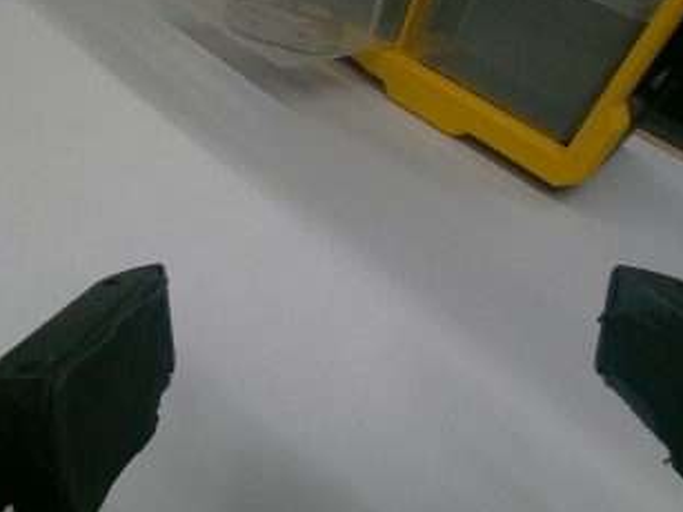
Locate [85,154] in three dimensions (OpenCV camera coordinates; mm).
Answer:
(-102, -40, 192)

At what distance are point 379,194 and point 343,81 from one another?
11.6 centimetres

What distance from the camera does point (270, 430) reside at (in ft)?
0.430

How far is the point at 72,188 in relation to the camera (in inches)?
6.97

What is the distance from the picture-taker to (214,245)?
175 millimetres

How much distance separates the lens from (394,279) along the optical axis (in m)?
0.187

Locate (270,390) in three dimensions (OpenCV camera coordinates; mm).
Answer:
(-20, 39, 139)

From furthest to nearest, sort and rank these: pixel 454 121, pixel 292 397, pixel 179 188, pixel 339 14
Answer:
pixel 454 121 > pixel 339 14 > pixel 179 188 > pixel 292 397

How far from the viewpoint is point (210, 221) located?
0.183 meters

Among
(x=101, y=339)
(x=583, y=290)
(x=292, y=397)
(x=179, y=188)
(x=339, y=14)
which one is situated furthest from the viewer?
(x=339, y=14)

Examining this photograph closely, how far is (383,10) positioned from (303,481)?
0.247 metres

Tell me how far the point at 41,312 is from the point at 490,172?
0.224 meters

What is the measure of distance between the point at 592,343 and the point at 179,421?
0.156 meters

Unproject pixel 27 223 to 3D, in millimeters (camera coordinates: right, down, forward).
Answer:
(-105, -11, 160)

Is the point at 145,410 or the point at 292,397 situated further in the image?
the point at 292,397

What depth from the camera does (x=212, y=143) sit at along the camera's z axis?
21.9cm

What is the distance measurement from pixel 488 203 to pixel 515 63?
0.264ft

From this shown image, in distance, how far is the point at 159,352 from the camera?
0.283ft

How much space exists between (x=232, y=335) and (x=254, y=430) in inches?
1.25

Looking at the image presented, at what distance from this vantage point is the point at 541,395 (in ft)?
0.541

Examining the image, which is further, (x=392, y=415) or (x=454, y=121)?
(x=454, y=121)

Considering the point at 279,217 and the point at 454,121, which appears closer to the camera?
the point at 279,217

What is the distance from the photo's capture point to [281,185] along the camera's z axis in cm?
21.0
